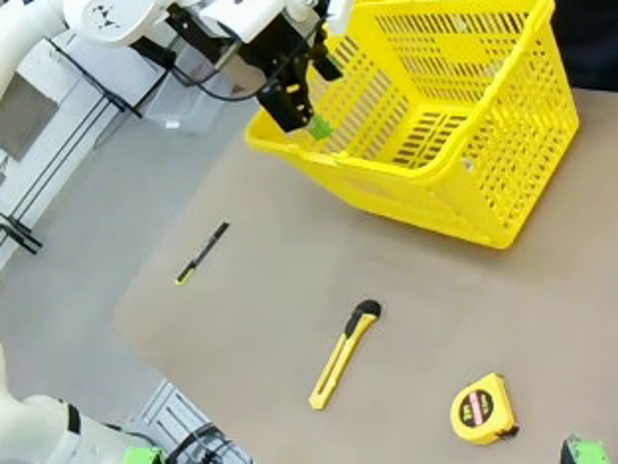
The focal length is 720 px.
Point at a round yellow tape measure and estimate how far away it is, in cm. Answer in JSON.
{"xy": [480, 409], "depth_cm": 66.6}
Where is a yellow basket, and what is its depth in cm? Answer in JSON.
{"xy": [419, 76], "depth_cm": 96.6}
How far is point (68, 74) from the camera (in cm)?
431.3
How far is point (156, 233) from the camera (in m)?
3.23
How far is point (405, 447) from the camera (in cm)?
71.9
